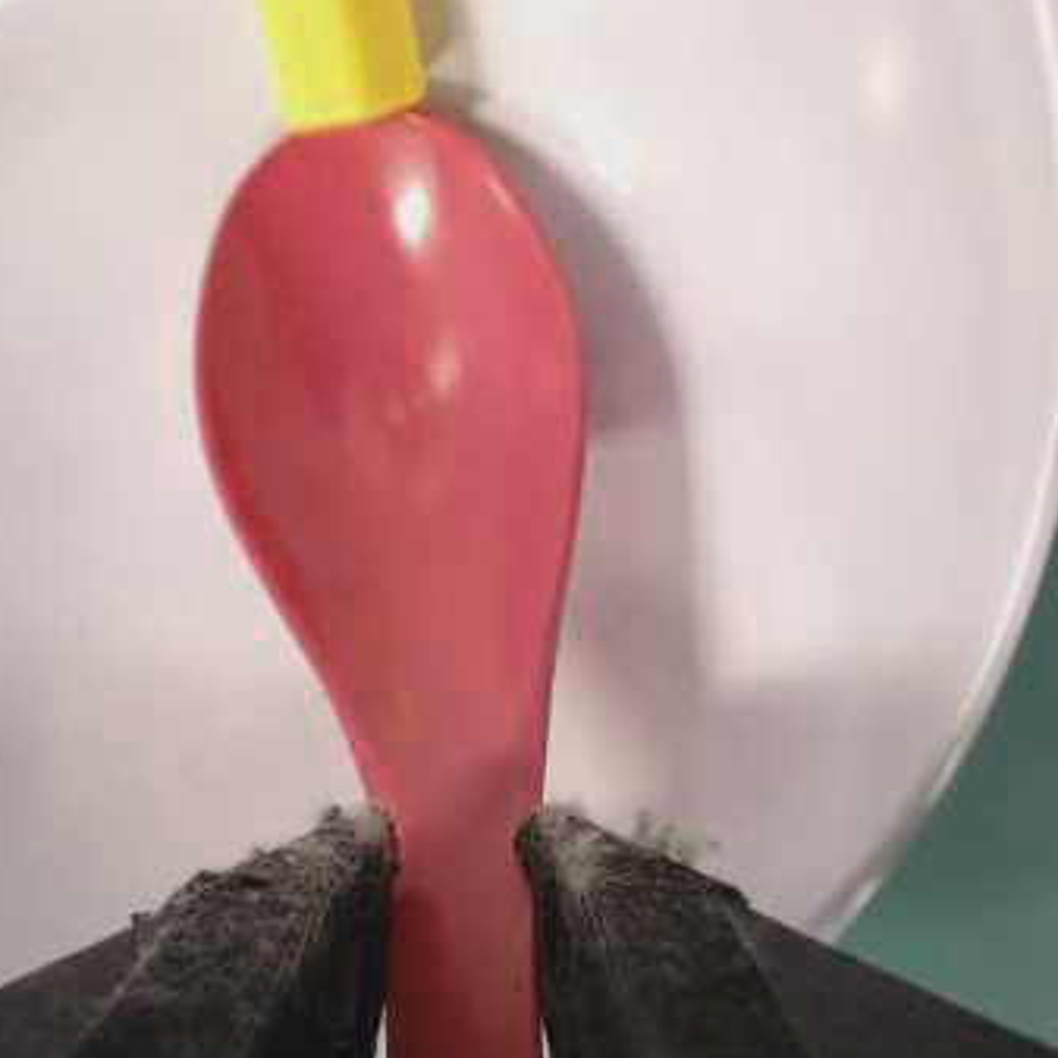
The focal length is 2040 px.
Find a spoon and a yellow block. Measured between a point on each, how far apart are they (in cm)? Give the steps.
Spoon: at (390, 350), depth ≈ 18.8 cm
Yellow block: at (340, 42), depth ≈ 18.7 cm
Difference in the image plane ≈ 2.9 cm
Depth difference = 18.8 − 18.7 = 0.1 cm
Total distance = √(difference in the image plane² + depth difference²) = √(2.9² + 0.1²) = 2.9 cm
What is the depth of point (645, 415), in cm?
19.5
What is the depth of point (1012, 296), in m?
0.153
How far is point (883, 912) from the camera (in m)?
0.230
